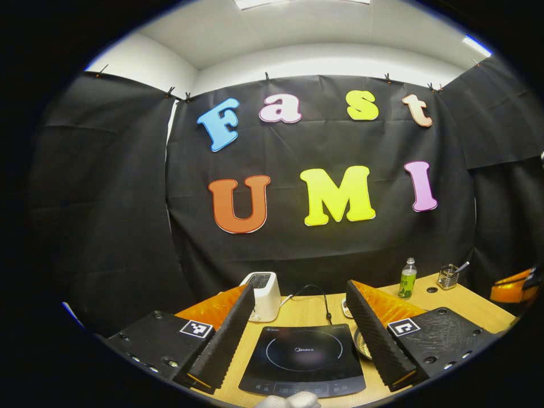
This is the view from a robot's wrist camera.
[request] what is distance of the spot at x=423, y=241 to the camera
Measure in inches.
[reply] about 25.9 in
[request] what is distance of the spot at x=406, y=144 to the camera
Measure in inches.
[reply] about 27.7 in
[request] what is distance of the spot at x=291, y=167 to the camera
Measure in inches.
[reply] about 31.0 in
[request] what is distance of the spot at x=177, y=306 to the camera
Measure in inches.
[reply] about 27.1 in
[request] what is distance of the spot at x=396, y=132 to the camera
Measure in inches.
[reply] about 28.1 in
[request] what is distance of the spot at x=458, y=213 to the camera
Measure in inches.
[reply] about 22.5 in
